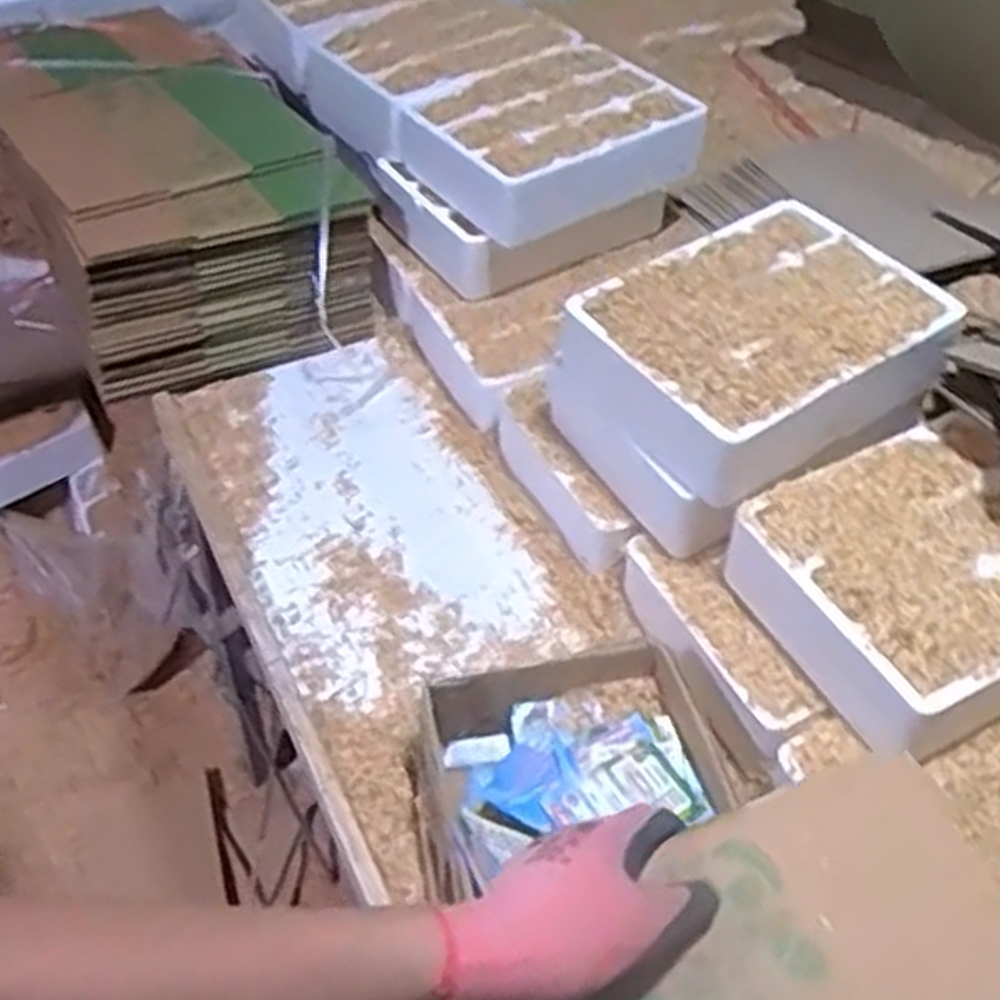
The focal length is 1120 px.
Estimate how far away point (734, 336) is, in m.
0.812
